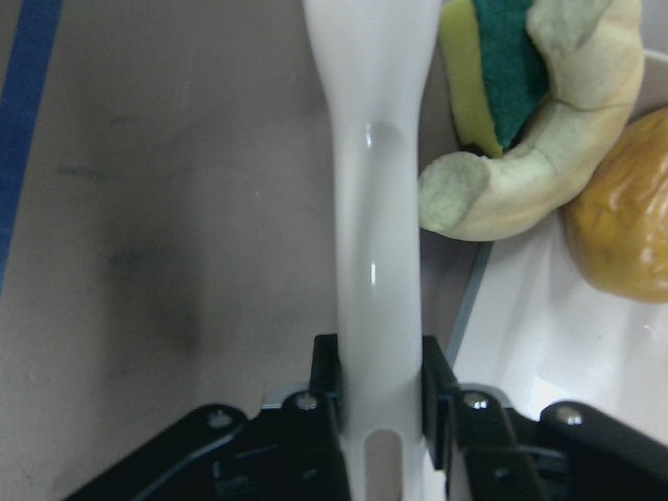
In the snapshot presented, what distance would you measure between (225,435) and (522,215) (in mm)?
138

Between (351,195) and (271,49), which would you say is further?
(271,49)

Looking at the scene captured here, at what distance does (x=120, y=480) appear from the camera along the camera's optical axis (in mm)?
85

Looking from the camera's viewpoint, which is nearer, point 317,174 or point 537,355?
point 317,174

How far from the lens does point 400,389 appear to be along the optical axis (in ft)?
0.438

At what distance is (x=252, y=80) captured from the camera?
0.170 m

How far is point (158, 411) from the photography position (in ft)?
0.561

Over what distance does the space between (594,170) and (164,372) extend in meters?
0.182

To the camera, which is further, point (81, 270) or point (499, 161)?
point (499, 161)

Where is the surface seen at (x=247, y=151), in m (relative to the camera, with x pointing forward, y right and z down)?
(0.172, -0.033, -0.034)

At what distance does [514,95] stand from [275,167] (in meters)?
0.095

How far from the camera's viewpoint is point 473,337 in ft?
0.716

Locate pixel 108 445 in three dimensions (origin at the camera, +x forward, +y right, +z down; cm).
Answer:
(16.6, -8.0, 6.7)

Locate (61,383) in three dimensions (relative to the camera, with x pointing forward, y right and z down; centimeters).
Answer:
(15.8, -9.1, 4.4)

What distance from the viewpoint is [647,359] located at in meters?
0.264

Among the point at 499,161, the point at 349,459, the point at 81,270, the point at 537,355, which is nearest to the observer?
the point at 349,459

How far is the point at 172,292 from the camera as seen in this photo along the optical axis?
0.551 feet

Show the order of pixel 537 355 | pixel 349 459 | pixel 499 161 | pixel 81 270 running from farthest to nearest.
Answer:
pixel 537 355, pixel 499 161, pixel 81 270, pixel 349 459

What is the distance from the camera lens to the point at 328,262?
0.189 metres

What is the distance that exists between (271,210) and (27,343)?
0.292 ft

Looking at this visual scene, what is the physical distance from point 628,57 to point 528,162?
47mm

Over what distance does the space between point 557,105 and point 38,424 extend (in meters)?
0.213

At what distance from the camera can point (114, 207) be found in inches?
6.20
